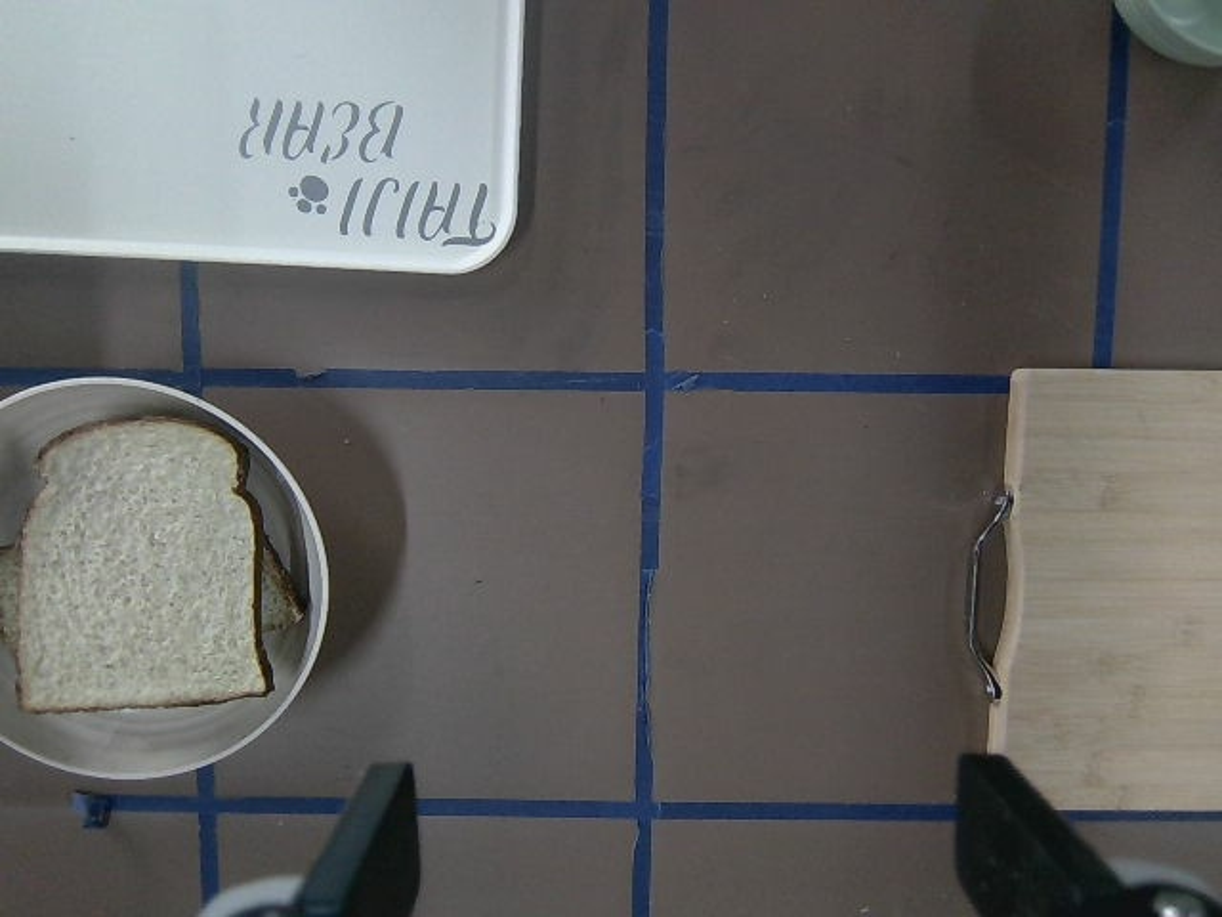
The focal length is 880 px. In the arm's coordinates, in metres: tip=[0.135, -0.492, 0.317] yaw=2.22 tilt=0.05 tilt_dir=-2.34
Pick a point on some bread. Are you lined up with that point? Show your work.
Bread: at (138, 593)
Spot straight below the gripper: (644, 538)
Gap right in the image ≈ -0.248 m
Gap up in the image ≈ -0.015 m
Image right, in the arm's axes = (cos(yaw), sin(yaw)) = (cos(2.22), sin(2.22)) = (-0.605, 0.797)
Image up, in the arm's axes = (-sin(yaw), cos(yaw)) = (-0.797, -0.605)
Move = gap right · image right + gap up · image up = -0.248 · (-0.605, 0.797) + (-0.015) · (-0.797, -0.605) = (0.162, -0.189) m
Goal = tip + move = (0.135, -0.492) + (0.162, -0.189) = (0.297, -0.681) m
Distance to move = √(0.162² + (-0.189)²) = 0.249 m
Lined up (within 0.02 m)? 0.249 ≥ 0.02, so no
